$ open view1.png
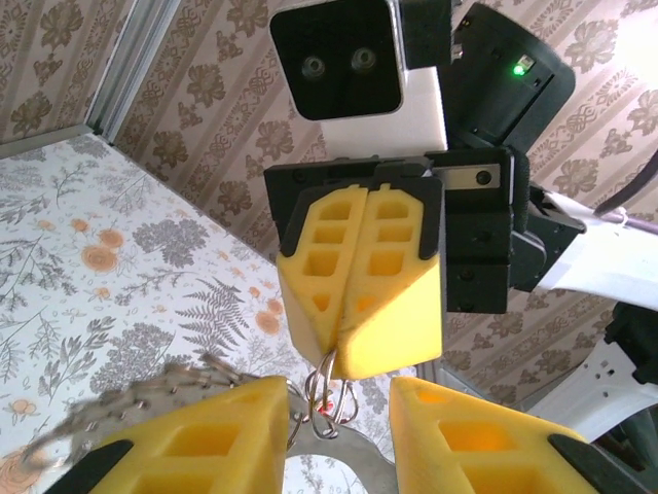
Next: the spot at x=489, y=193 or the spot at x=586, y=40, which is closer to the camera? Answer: The spot at x=489, y=193
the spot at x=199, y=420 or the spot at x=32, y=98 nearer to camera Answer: The spot at x=199, y=420
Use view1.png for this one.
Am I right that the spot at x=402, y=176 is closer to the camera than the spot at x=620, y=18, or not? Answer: Yes
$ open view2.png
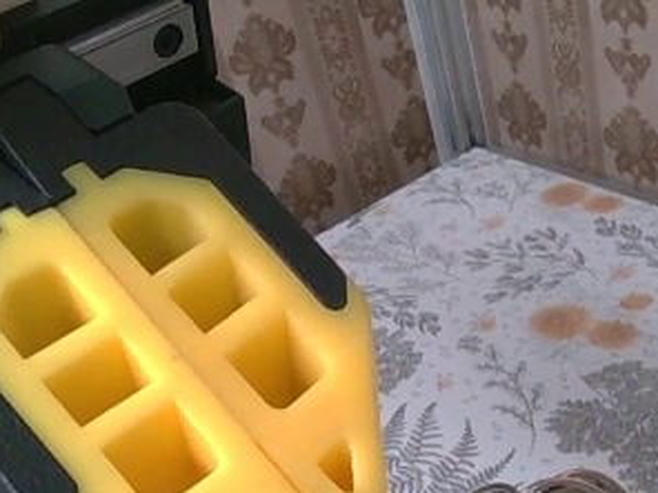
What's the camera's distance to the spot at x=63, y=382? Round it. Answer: 10 cm
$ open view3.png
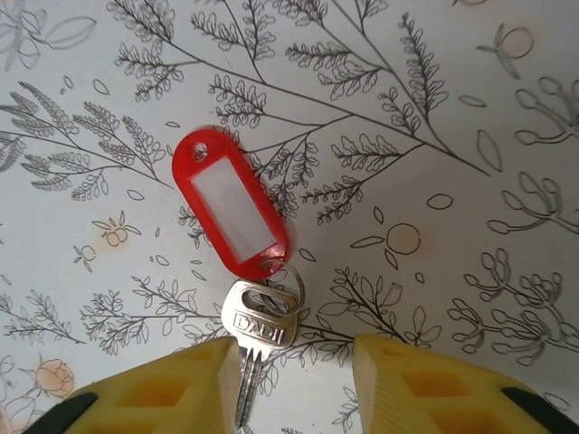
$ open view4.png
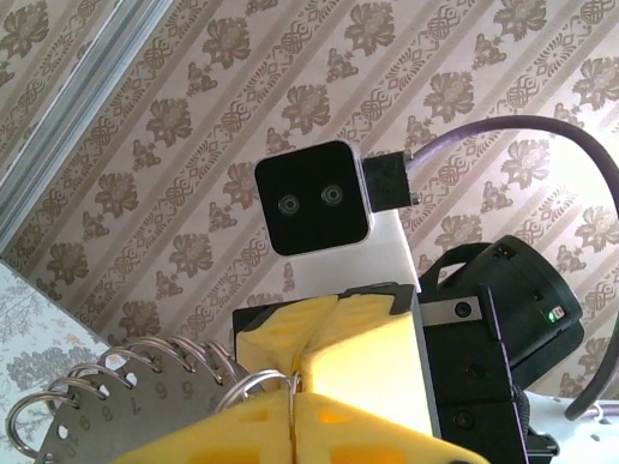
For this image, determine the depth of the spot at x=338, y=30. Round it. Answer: 63 cm
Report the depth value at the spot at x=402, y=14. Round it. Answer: 63 cm
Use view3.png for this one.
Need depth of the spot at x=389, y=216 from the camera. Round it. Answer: 10 cm
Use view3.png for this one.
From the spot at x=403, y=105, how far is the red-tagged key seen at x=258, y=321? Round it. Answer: 8 cm
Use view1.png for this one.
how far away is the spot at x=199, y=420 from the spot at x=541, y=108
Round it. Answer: 22 cm
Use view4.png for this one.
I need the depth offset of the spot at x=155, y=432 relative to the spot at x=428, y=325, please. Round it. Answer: -6 cm
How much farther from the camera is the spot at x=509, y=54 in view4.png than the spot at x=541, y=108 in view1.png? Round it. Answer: 42 cm
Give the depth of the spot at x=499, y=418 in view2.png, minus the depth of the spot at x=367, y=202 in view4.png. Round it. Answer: 35 cm
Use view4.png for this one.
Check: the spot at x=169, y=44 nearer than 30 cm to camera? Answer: No
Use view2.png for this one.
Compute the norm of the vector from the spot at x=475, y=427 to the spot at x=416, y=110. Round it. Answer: 45 cm
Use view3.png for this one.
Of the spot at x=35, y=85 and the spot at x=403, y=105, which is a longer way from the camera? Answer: The spot at x=35, y=85
